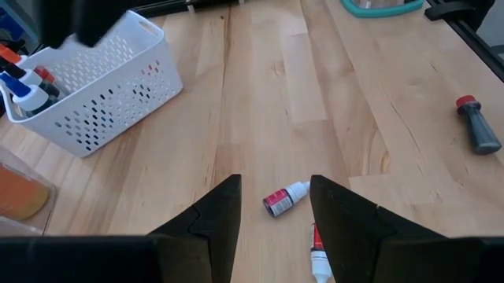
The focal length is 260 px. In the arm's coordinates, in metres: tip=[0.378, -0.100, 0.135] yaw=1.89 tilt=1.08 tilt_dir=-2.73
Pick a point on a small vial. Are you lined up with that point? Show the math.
Small vial: at (280, 200)
Going straight down, the gripper lands at: (292, 274)
Error right in the image ≈ -0.005 m
Error up in the image ≈ 0.058 m
Image right, in the arm's axes = (cos(yaw), sin(yaw)) = (cos(1.89), sin(1.89)) = (-0.314, 0.949)
Image up, in the arm's axes = (-sin(yaw), cos(yaw)) = (-0.949, -0.314)
Move = error right × image right + error up × image up = -0.005 × (-0.314, 0.949) + 0.058 × (-0.949, -0.314) = (-0.053, -0.023) m
Goal = tip + move = (0.378, -0.100) + (-0.053, -0.023) = (0.325, -0.123) m
Distance to move = √((-0.053)² + (-0.023)²) = 0.058 m
Lined up (within 0.02 m)? 0.058 ≥ 0.02, so no
